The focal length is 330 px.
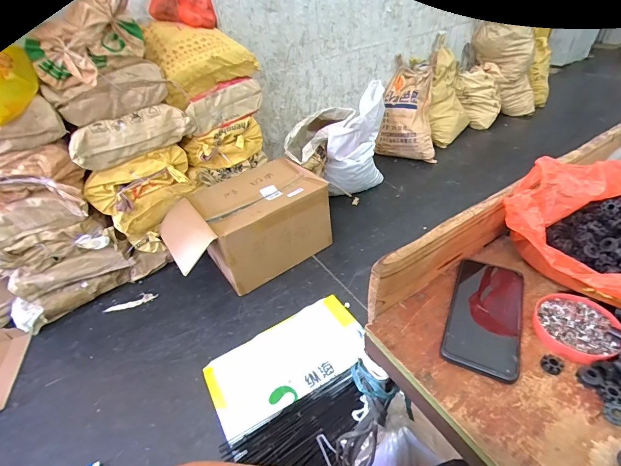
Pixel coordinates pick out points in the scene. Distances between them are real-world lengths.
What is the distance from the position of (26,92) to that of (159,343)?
1010 millimetres

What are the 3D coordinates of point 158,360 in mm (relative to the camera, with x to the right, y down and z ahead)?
(-617, 518, 1331)

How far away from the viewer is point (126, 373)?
1318mm

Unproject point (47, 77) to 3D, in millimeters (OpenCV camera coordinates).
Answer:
(-766, -454, 953)

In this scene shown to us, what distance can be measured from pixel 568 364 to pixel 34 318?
79.71 inches

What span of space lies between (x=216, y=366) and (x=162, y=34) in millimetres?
1356

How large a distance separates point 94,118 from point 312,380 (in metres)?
1.229

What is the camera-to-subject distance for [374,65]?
2.134m

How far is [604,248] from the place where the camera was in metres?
0.399

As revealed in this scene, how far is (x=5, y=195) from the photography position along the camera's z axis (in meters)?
1.375

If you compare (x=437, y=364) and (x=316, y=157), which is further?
(x=316, y=157)

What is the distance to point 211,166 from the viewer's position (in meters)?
1.590

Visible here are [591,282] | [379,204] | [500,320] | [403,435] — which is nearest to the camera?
[591,282]

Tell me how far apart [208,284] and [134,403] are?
57.1 cm

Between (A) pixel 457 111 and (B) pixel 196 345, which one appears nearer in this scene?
(B) pixel 196 345

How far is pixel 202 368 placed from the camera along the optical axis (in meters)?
1.261

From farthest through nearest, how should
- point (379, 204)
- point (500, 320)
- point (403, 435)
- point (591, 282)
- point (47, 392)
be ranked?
point (379, 204) → point (47, 392) → point (403, 435) → point (500, 320) → point (591, 282)

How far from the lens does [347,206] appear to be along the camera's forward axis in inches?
78.29

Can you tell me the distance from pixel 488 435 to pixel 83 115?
4.566 ft

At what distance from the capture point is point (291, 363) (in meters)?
1.232

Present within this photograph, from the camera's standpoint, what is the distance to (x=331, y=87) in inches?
81.26

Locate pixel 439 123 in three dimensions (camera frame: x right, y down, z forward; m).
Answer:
(0.960, -0.819, 2.439)

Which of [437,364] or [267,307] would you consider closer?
[437,364]
